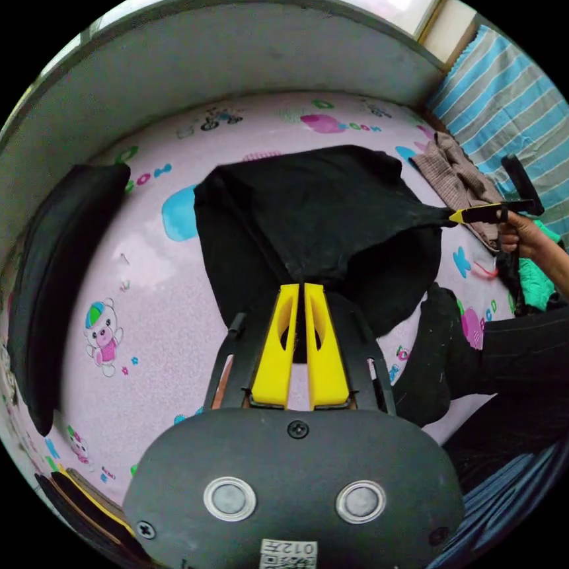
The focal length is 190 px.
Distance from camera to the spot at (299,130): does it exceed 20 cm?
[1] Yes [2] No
1
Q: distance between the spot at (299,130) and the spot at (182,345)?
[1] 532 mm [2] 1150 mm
1
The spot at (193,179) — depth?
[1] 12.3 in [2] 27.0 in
1
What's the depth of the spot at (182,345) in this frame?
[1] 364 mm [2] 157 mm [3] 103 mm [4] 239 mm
4
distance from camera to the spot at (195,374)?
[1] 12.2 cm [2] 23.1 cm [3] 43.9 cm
2
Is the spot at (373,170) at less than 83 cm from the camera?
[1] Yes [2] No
1
